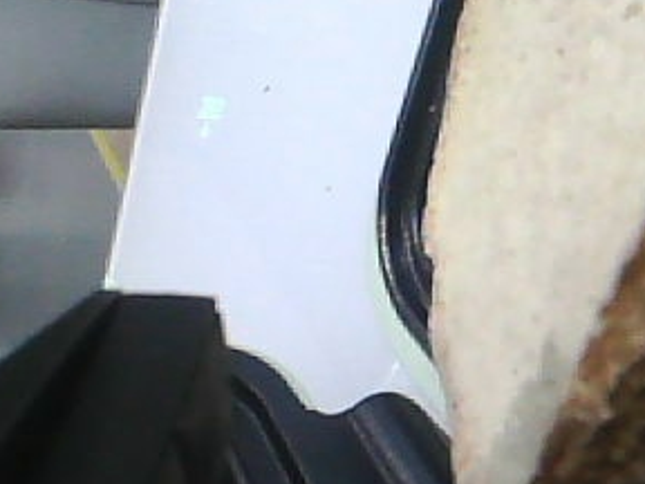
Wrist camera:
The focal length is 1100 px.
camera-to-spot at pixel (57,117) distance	111 cm
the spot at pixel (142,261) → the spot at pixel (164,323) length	51 cm
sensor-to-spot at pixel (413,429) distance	23 cm
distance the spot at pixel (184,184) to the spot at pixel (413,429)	35 cm
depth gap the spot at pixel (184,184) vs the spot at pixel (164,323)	45 cm
